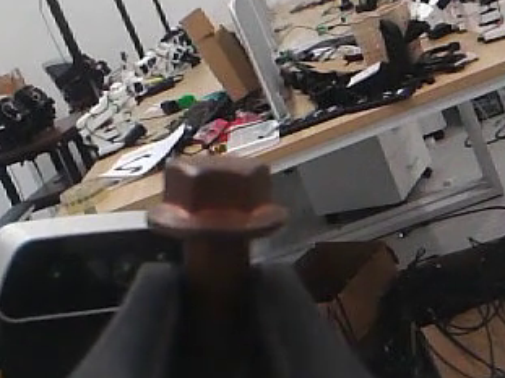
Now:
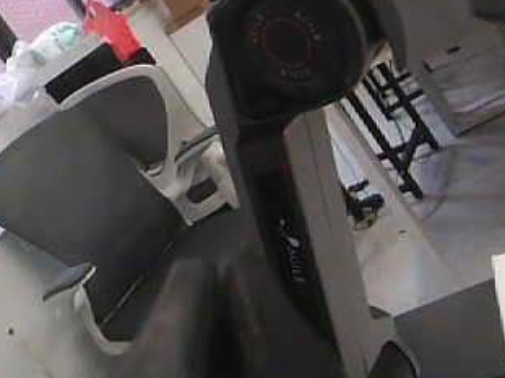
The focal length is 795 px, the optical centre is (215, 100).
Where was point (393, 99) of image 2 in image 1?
hidden
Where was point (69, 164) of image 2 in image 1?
out of view
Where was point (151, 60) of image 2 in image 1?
out of view
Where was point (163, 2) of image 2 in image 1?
out of view
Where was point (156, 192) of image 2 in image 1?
out of view
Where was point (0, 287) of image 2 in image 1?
out of view
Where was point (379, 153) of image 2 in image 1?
hidden
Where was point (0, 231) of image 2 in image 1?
out of view
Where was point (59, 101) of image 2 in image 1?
out of view
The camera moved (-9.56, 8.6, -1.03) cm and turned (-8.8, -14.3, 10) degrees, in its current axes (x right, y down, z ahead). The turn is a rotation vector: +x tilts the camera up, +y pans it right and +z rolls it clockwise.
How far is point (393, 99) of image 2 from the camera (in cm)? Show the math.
Match in image 1: hidden, so can't triangulate
Estimated depth ≈ 331.1 cm
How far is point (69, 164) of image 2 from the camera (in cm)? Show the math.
Match in image 1: out of view, so can't triangulate
Estimated depth ≈ 250.3 cm
